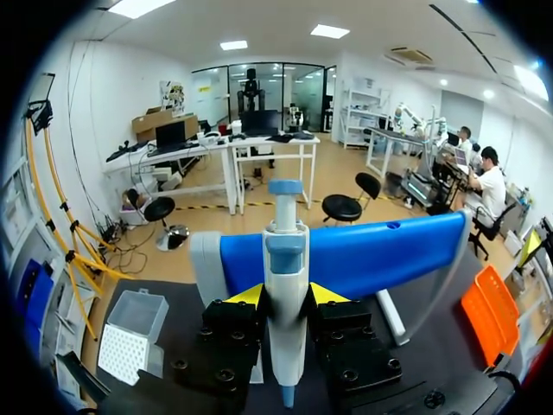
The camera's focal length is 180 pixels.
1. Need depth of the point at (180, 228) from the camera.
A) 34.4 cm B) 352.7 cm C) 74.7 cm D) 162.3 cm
D
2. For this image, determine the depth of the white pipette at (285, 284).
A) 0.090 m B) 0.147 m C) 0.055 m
A
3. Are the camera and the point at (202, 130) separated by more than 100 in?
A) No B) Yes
B
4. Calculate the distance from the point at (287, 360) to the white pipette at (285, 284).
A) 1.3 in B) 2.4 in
B
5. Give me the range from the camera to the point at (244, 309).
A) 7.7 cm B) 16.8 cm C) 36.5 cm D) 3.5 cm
A
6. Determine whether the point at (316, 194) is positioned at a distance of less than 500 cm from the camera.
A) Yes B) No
A
